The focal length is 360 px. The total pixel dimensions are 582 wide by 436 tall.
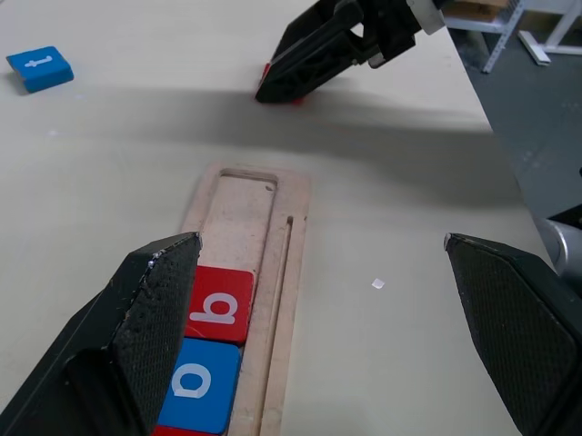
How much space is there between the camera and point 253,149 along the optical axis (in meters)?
0.204

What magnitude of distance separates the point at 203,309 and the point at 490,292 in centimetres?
10.5

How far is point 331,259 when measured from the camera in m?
0.170

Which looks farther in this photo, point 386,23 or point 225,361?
point 386,23

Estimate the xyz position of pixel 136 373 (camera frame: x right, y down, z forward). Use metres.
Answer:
(-0.028, 0.028, 0.064)

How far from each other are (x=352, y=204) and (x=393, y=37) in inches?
3.90

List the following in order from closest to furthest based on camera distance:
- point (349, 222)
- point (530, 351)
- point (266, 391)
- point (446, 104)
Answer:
point (530, 351) < point (266, 391) < point (349, 222) < point (446, 104)

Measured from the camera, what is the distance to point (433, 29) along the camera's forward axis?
0.195 metres

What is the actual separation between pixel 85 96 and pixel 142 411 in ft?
0.712

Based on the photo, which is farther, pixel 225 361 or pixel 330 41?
pixel 330 41

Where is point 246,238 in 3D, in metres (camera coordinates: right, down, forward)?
(-0.021, 0.009, 0.170)

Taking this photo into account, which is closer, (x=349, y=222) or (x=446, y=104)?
(x=349, y=222)

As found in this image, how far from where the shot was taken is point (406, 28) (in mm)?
197

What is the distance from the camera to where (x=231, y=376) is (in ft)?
0.433

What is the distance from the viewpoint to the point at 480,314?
0.277 feet

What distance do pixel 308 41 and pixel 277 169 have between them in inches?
3.18

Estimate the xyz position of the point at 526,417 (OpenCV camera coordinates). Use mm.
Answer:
(45, 38, 68)

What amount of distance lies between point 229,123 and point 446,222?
0.441 feet

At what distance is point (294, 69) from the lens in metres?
0.217

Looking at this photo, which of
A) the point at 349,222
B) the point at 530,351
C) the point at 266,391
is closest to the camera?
the point at 530,351

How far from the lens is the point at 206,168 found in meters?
0.191

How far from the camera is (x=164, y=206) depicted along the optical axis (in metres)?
0.178
